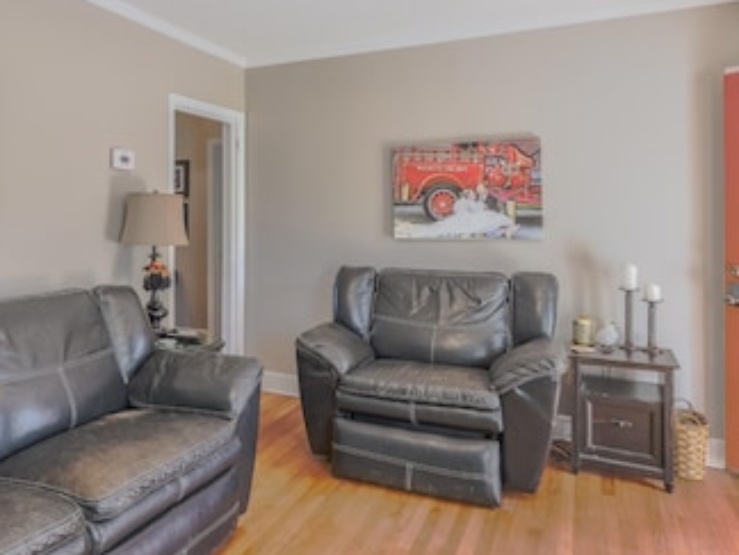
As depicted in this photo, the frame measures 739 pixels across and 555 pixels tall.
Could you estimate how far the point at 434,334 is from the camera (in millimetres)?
3490

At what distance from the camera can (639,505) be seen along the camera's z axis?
3.08 meters

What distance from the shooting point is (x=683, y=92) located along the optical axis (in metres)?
3.49

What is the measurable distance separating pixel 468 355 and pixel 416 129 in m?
1.51

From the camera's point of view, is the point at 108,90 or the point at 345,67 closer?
the point at 108,90

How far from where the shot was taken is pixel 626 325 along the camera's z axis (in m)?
3.50

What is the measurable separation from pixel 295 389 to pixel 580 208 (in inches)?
89.9

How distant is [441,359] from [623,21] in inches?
86.4

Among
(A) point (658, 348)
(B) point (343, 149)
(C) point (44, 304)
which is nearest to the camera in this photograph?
(C) point (44, 304)

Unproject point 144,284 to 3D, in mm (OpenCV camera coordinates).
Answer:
(-1284, 35, 3147)

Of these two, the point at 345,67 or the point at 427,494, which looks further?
the point at 345,67

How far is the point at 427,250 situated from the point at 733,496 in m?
1.92

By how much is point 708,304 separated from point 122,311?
3081 mm

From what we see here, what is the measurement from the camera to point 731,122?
331 cm

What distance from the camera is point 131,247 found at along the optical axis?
128 inches

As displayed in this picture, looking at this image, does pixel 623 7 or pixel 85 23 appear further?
pixel 623 7

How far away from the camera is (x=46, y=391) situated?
6.77ft

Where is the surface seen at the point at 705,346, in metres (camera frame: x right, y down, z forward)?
(1.74, 0.33, 3.60)

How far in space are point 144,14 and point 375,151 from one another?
175 centimetres

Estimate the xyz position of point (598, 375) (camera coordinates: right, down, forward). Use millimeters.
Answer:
(1209, 512, 3617)

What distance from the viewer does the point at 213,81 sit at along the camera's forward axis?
3.94 meters

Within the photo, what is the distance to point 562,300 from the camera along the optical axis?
3772 millimetres

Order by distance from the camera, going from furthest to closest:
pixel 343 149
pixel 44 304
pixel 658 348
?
pixel 343 149, pixel 658 348, pixel 44 304
